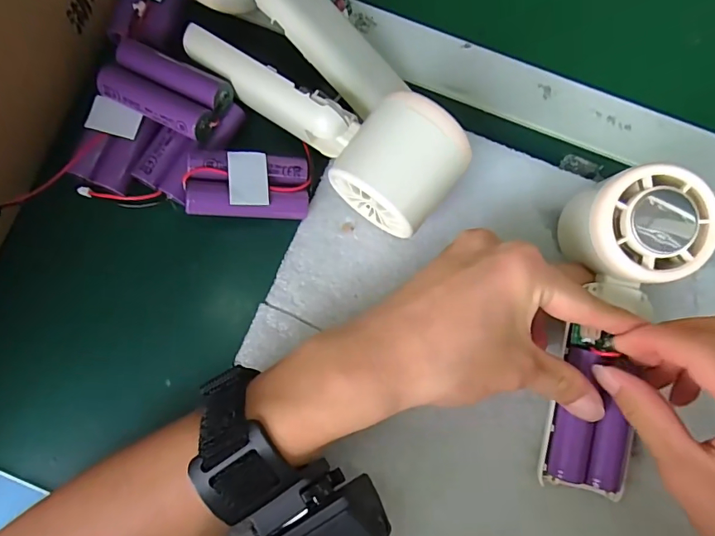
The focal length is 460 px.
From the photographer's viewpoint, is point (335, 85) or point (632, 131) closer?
point (335, 85)

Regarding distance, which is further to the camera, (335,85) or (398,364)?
(335,85)

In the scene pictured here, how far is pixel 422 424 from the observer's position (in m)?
0.246

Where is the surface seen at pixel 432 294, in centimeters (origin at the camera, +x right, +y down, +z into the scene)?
(3.2, 1.1, 19.9)

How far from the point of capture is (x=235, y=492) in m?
0.184

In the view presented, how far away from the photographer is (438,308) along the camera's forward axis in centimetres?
19.5

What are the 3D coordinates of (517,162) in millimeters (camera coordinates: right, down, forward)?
(95, -62, 275)

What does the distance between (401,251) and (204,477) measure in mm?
149

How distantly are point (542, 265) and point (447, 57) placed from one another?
16.8 cm

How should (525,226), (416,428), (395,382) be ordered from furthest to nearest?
(525,226) > (416,428) > (395,382)

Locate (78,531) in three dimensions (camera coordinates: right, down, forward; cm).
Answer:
(-11.7, 11.1, 19.5)

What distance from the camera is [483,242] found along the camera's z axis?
8.40 inches

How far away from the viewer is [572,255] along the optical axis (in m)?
0.265

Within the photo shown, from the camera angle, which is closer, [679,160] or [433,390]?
[433,390]

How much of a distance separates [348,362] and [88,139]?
7.88 inches

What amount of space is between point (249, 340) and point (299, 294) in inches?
1.44

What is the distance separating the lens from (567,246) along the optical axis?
26.5 cm

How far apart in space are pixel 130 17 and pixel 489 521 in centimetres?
34.6

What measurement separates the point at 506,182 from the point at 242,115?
6.35 inches

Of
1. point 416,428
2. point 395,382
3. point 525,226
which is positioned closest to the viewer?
point 395,382

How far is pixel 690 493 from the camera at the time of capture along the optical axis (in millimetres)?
190

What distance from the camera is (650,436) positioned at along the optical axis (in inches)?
8.07

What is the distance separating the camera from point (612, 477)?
0.230 metres
